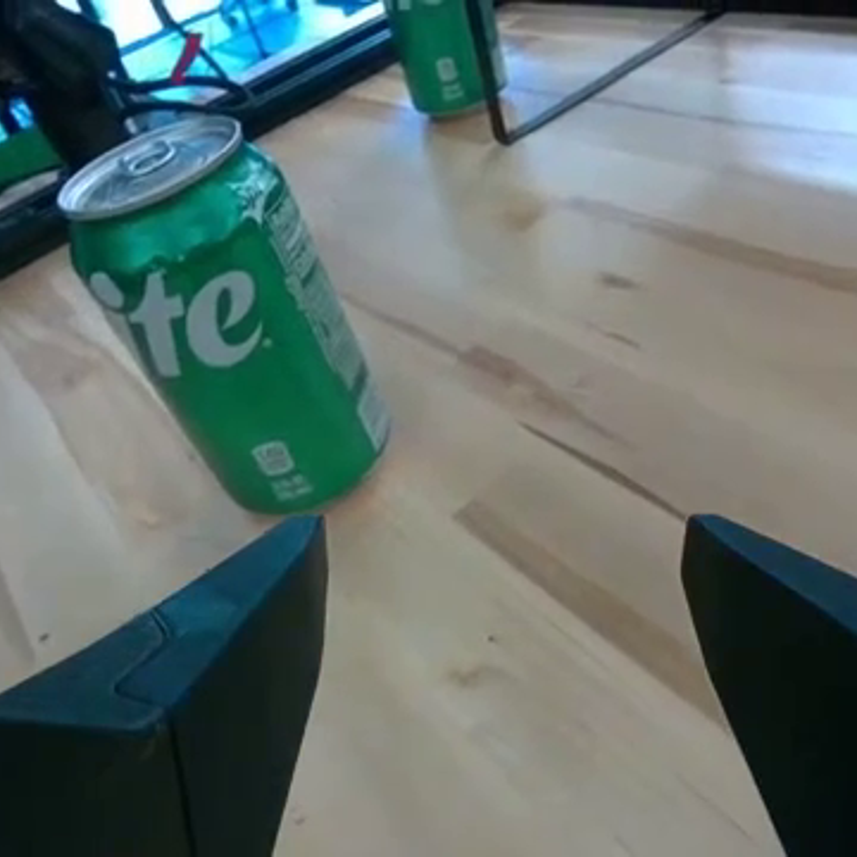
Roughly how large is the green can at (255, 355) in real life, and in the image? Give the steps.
True span ≈ 12.5 cm
Edges: (132, 142), (337, 496)
Span in pixels = √((337 − 132)² + (496 − 142)²) = 409 px
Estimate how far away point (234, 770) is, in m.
0.070
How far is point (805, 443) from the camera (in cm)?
23.9
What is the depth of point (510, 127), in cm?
47.0
